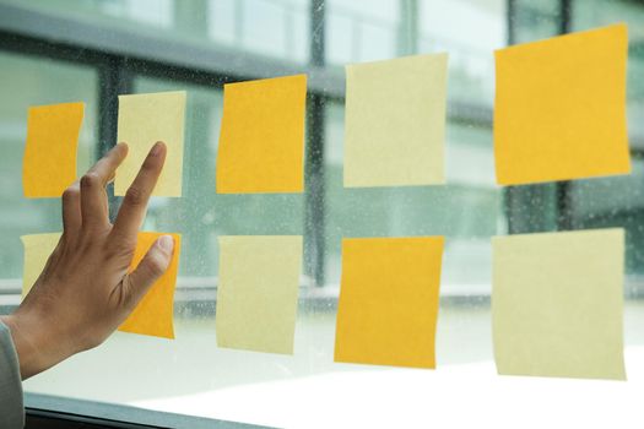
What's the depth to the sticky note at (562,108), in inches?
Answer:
~18.7 inches.
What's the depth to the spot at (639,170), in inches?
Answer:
~18.5 inches.
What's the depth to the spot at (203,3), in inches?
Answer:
~23.1 inches.
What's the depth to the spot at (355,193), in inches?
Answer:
~21.1 inches.
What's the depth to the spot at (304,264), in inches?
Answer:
~21.4 inches.
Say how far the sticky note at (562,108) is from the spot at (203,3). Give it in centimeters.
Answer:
~23.4 centimeters.
